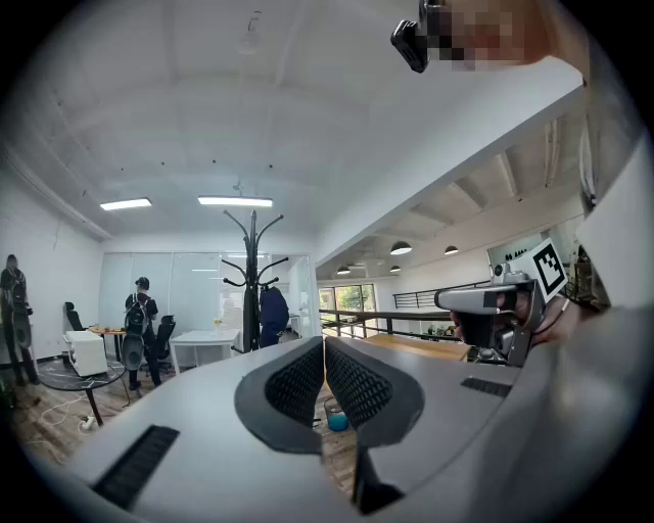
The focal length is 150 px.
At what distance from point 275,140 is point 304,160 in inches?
26.07

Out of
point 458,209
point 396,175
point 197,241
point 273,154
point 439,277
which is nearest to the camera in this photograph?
point 396,175

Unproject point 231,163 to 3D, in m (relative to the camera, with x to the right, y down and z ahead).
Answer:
(-1.750, -1.839, 2.368)

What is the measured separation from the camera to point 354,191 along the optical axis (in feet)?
8.25

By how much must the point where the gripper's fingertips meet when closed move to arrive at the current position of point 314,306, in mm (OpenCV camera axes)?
(-255, 1065, 3553)

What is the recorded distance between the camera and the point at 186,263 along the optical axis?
2.75m

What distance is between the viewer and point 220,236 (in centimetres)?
317.3

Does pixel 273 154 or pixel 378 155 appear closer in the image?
pixel 378 155

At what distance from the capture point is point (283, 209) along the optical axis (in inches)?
144.06

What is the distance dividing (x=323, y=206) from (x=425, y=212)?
11.133 feet

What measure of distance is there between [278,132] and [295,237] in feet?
7.82

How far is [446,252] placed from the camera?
16.031 feet

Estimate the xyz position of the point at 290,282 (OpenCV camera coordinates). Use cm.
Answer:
(-101.0, 64.0, 454.7)

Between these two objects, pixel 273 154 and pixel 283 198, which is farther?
pixel 283 198

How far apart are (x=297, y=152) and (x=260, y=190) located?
118.9cm

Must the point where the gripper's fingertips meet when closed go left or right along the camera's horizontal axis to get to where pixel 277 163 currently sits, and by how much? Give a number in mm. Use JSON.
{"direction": "left", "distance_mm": 905}

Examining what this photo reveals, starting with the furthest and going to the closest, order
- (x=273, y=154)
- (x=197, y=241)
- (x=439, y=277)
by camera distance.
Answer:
(x=439, y=277), (x=197, y=241), (x=273, y=154)

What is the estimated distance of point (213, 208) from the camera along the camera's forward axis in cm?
300.4

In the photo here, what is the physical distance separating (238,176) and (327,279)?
15.284ft

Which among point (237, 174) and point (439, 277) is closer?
point (237, 174)

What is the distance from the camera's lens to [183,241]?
2.79 m

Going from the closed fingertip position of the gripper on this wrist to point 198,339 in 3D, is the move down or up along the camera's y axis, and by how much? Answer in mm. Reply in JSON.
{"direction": "down", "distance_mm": 1138}

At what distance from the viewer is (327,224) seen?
135.75 inches

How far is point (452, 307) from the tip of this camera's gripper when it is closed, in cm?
15.3

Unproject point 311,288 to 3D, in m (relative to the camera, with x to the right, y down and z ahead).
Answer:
(-0.323, 0.672, 3.724)

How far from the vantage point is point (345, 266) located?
6232 millimetres

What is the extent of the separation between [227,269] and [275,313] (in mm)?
3157
